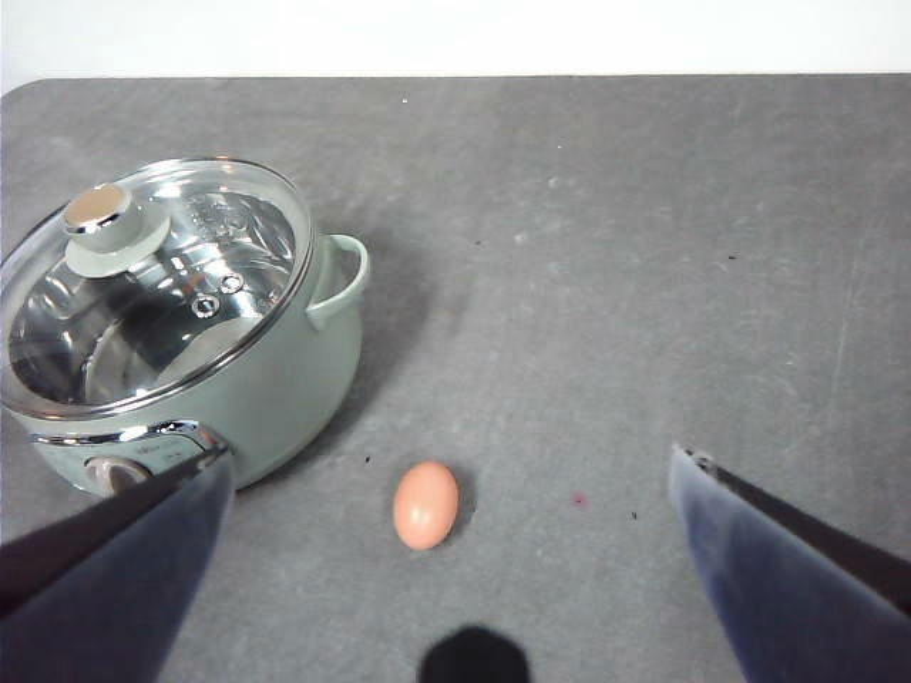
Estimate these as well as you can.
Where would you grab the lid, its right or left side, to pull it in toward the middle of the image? right
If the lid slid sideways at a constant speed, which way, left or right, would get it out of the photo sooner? left
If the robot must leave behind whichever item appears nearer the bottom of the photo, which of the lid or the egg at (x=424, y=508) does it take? the lid
